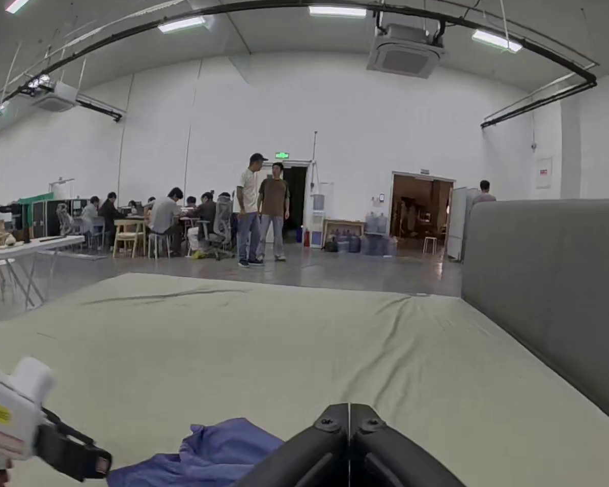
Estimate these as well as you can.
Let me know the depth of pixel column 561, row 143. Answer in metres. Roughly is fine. roughly 5.1 metres
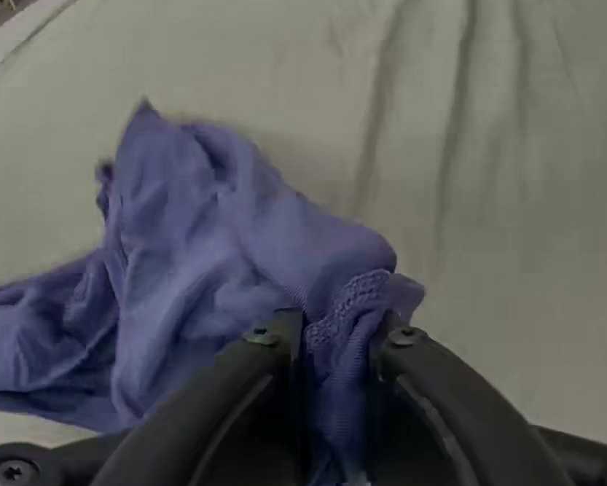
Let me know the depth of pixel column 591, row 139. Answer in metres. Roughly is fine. roughly 0.2 metres
